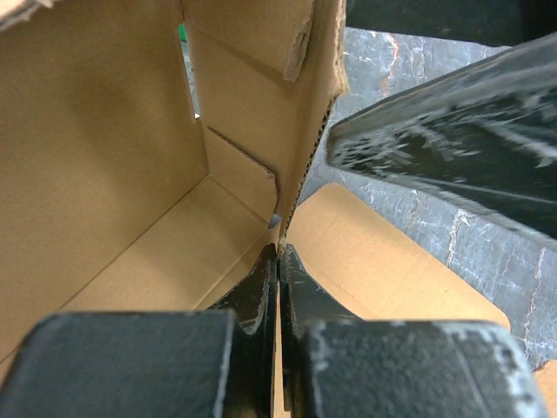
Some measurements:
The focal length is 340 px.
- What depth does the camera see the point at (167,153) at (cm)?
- Roughly 19.1 centimeters.
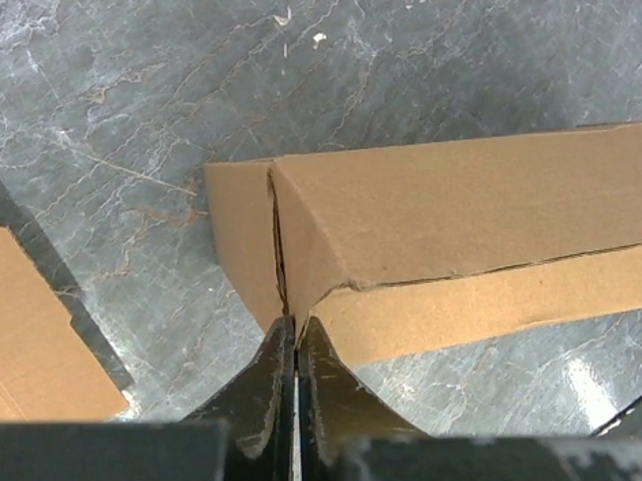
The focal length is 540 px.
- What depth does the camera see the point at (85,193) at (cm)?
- Roughly 29.8 centimeters.
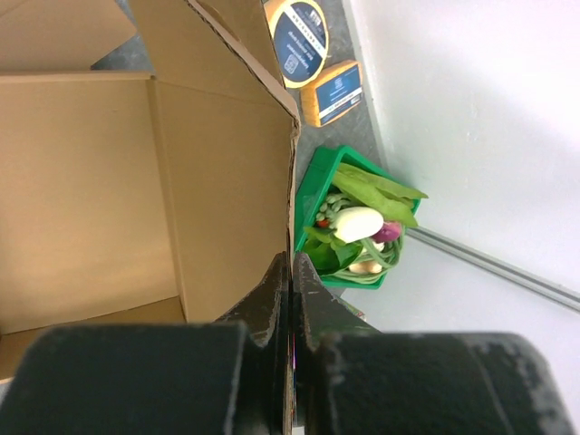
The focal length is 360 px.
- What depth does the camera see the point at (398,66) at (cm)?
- Roughly 59.5 centimeters.
